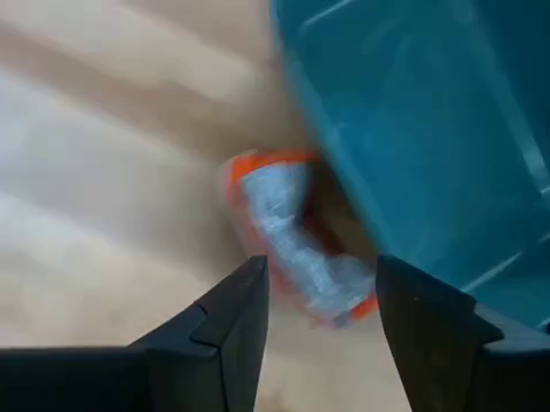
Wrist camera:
Give the depth of the teal tray at column 434, row 137 relative to the camera. No need to be exact.
Approx. 165mm.
Compared with the jaws, is the teal tray at column 434, row 137 on the left or the right?
Right.
teleop check: sideways distance from claw to the orange-and-silver candy at column 291, row 234? No need to be exact.
11mm to the left.
End effector frame, image vertical: up or down toward the teal tray at column 434, row 137?
Up.
Measured only along the gripper's pointing direction, how far away from the fingertips is the orange-and-silver candy at column 291, row 234? No need to be exact.
Approx. 27mm.
